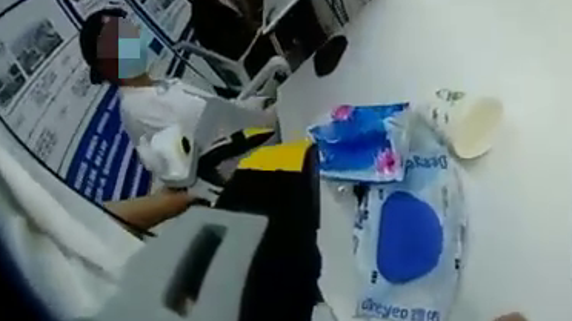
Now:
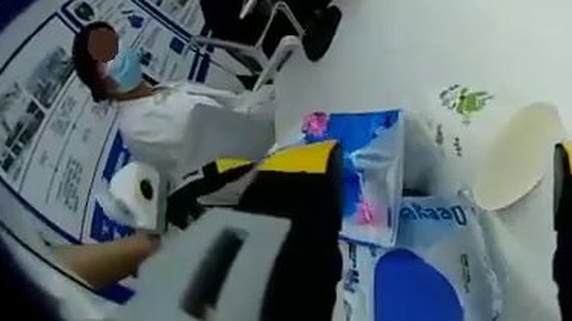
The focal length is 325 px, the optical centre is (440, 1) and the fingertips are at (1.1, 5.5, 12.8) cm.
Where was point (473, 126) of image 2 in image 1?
[455, 107]
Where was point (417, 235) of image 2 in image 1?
[414, 181]
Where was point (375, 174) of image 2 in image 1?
[395, 134]
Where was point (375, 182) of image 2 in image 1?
[395, 139]
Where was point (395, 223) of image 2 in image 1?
[403, 169]
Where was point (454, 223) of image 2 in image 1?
[439, 168]
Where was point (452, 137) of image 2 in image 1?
[443, 114]
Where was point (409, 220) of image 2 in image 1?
[410, 169]
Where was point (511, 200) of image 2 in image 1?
[474, 155]
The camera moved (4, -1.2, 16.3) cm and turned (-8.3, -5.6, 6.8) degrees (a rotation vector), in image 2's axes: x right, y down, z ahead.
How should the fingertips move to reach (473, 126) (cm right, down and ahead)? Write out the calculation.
In image 1: (455, 107)
Lens distortion: small
Corrected for the turn = (455, 107) rotated by (8.3, 5.6, -6.8) degrees = (495, 54)
Parallax in y = 54 - 126 = -72 px
Pixels from centre = 54 - 1 = 53 px
Depth = (focal length * move down - pixels from centre * move ahead) / parallax = (325 * (-1.2) - 53 * 16.3) / (-72) = (-390 - 863.9) / (-72) = -1253.9 / (-72) = 17.4 cm
Right of the camera ~ 1.9 cm
Down from the camera ~ 7.1 cm
Offset = (right, down, depth) - fingertips = (1.9, 7.1, 17.4) - (1.1, 5.5, 12.8) = (0.8, 1.6, 4.6) cm
Between the fingers? no
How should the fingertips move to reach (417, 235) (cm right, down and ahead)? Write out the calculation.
In image 1: (414, 181)
Lens distortion: too large to triangulate
Depth ~ 18.1 cm
Right of the camera ~ -1.6 cm
Down from the camera ~ 16.2 cm
Offset = (right, down, depth) - fingertips = (-1.6, 16.2, 18.1) - (1.1, 5.5, 12.8) = (-2.7, 10.7, 5.3) cm
Between the fingers? no
